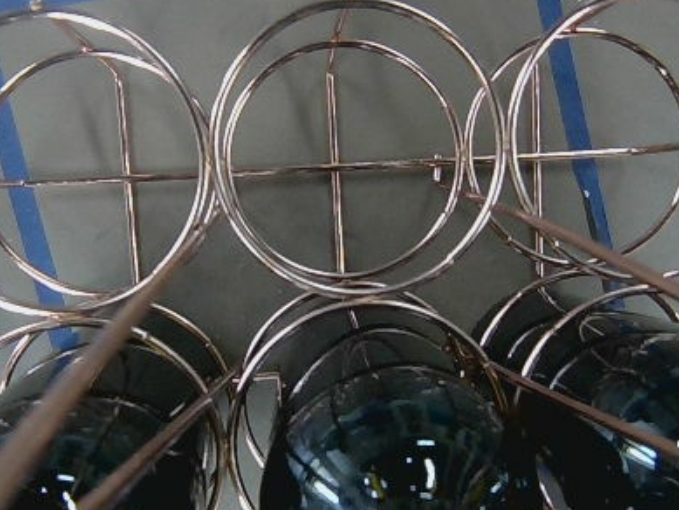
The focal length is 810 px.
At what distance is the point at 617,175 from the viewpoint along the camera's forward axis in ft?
1.166

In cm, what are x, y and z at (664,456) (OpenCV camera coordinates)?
(7.6, 4.7, 18.7)

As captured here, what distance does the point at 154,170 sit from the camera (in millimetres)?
342

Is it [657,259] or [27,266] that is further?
[657,259]

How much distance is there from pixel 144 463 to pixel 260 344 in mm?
155

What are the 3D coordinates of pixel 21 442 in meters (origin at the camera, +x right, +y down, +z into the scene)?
(-0.074, 0.044, 0.187)

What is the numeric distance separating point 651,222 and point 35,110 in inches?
10.52

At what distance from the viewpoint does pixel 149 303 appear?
335 millimetres

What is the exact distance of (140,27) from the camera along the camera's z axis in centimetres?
34.0

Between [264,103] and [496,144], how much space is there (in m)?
0.098

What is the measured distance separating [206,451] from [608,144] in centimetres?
22.2

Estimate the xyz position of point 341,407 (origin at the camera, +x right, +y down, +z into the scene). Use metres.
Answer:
(0.000, 0.037, 0.195)

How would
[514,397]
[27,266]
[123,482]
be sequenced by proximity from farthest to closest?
[27,266] → [514,397] → [123,482]

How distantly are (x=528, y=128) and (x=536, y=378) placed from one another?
0.460ft

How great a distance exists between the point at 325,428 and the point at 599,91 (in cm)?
22.9

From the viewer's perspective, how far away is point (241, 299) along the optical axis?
0.349 m

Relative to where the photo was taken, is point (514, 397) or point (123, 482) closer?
point (123, 482)

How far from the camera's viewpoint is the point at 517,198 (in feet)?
1.151

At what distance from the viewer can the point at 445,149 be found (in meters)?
0.350

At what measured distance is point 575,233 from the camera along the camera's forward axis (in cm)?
35.2

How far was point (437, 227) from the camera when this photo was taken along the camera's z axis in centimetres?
31.1

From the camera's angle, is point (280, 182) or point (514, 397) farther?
point (280, 182)

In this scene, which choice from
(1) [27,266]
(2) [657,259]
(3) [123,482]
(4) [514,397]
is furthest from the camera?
(2) [657,259]
